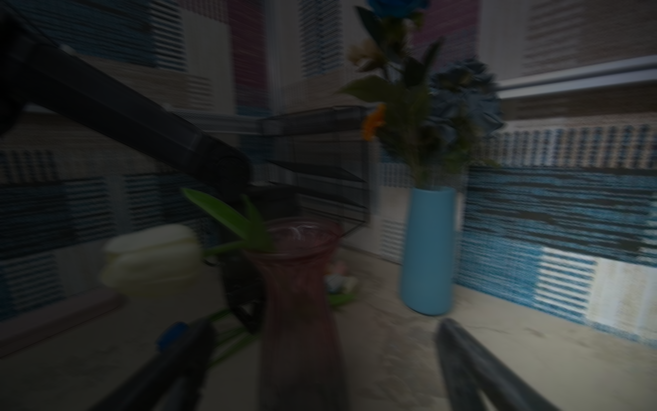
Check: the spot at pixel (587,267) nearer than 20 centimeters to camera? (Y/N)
N.
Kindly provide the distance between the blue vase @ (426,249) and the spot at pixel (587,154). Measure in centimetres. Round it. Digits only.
31
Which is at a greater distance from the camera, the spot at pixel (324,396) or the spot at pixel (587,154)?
spot at pixel (587,154)
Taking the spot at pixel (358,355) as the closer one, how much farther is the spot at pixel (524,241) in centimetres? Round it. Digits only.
11
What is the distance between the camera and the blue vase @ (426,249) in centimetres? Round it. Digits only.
40
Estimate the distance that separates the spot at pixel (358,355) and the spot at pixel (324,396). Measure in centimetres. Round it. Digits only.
15
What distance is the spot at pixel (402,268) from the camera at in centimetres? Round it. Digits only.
46
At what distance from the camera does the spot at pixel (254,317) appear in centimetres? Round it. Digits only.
39
